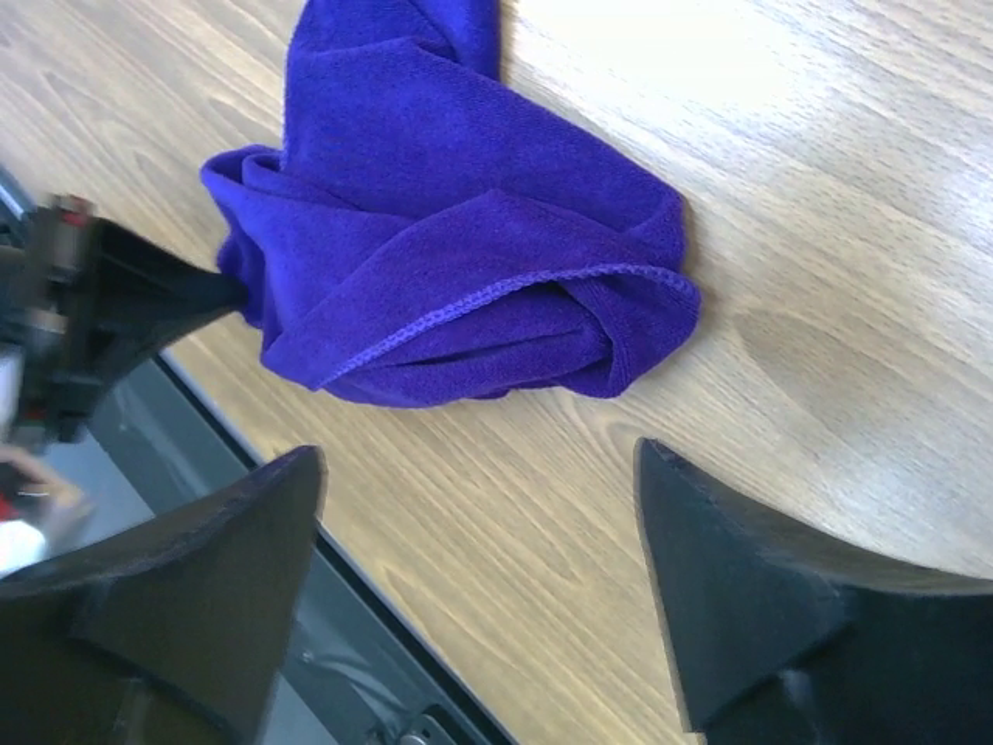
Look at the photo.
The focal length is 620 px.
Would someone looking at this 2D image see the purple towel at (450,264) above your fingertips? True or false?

True

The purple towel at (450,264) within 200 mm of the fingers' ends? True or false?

True

